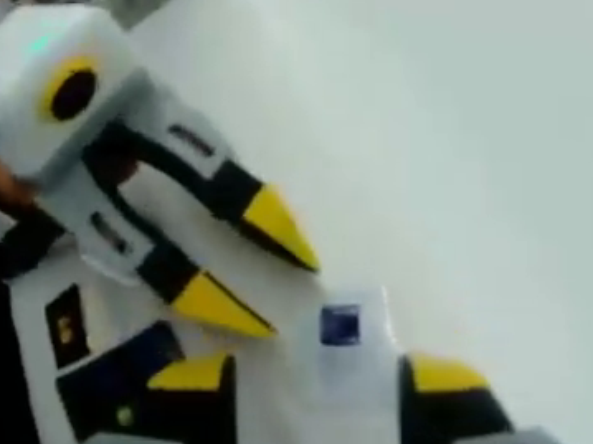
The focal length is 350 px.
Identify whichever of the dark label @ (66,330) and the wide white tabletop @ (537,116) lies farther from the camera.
Looks like the dark label.
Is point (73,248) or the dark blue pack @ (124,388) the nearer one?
Going with the dark blue pack @ (124,388).
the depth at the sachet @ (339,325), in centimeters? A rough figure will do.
18 cm.
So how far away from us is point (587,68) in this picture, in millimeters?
Close to 177 mm.
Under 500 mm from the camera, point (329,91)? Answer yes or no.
yes
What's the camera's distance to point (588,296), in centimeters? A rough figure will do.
That's 14 cm.
